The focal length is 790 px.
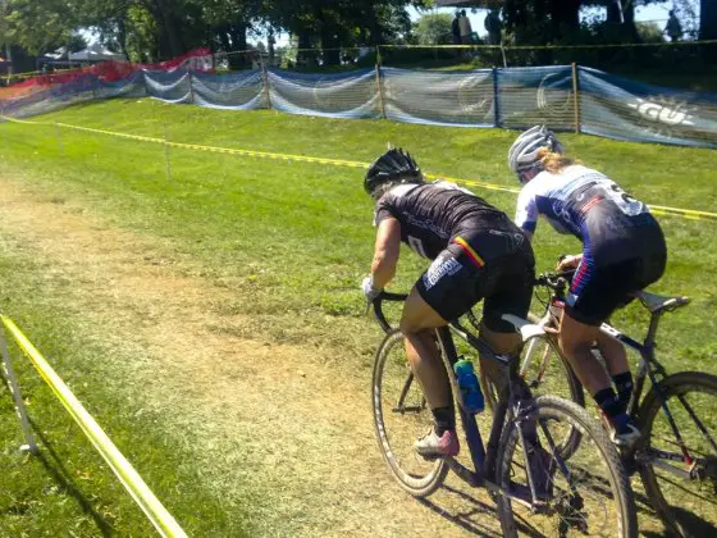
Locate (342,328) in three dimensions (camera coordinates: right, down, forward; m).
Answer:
(-0.16, 0.59, 7.87)

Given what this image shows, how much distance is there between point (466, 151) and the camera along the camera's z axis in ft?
61.3

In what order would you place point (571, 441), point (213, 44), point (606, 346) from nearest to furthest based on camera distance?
1. point (571, 441)
2. point (606, 346)
3. point (213, 44)

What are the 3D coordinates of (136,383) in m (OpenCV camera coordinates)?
(-1.87, 0.96, 6.71)

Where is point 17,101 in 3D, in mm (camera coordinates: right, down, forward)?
(-17505, -8578, 41156)

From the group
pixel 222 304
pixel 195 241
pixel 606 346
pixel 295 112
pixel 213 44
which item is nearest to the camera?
pixel 606 346

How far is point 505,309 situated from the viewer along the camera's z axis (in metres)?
4.29

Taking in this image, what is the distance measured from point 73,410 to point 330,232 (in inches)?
280

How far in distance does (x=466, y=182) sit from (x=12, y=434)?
10.6 meters

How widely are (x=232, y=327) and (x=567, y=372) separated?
4229 mm

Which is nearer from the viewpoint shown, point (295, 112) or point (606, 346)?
point (606, 346)

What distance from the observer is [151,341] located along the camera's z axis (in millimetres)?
7734

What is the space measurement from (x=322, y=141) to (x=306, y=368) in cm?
1626

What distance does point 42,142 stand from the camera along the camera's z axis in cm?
2710

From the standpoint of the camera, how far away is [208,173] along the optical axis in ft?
57.9

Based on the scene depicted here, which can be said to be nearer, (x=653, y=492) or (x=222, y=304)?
(x=653, y=492)

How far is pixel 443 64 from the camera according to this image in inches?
1534

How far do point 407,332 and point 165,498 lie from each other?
185 cm

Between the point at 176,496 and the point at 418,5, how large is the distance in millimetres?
51037

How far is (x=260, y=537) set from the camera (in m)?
4.51

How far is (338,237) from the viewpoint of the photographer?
11339 millimetres

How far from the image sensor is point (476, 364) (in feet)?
22.2

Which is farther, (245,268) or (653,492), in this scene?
(245,268)
